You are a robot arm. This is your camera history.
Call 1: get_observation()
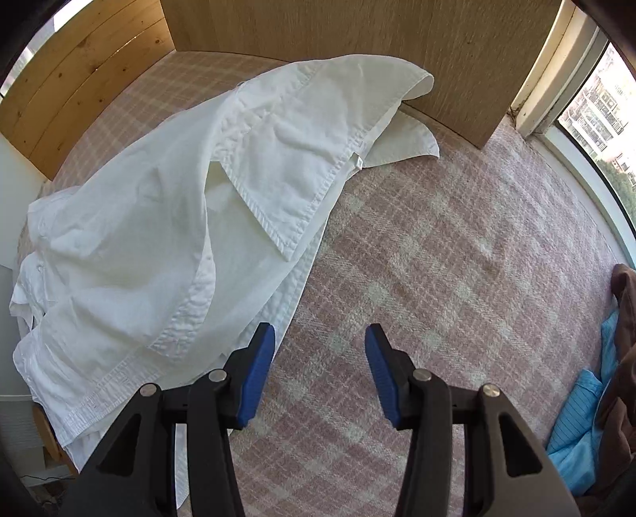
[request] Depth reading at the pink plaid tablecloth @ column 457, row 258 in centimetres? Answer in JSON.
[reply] {"value_cm": 17.1}
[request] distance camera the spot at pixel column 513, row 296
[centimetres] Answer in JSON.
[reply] {"value_cm": 16.0}
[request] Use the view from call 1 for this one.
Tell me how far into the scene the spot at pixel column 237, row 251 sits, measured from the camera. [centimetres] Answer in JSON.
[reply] {"value_cm": 15.2}
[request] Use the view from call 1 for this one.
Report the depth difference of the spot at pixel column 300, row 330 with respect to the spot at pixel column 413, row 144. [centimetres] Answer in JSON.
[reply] {"value_cm": -2.7}
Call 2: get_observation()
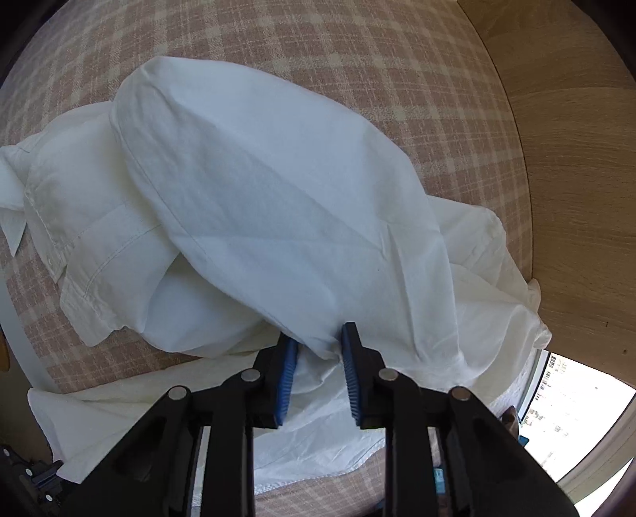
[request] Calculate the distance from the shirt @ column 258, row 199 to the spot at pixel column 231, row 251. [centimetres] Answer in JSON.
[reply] {"value_cm": 2.4}
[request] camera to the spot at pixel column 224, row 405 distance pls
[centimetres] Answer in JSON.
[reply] {"value_cm": 5.8}
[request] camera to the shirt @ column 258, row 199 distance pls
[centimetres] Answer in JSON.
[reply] {"value_cm": 9.3}
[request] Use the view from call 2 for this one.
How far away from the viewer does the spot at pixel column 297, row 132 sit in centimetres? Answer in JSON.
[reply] {"value_cm": 9.8}
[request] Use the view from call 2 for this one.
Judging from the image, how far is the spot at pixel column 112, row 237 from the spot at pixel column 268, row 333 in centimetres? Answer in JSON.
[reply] {"value_cm": 9.9}
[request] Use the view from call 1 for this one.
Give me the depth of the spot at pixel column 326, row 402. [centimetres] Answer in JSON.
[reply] {"value_cm": 15.4}
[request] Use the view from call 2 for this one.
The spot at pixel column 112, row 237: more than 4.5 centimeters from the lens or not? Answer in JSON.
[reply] {"value": true}
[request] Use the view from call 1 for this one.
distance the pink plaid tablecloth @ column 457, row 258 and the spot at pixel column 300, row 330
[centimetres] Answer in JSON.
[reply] {"value_cm": 13.3}
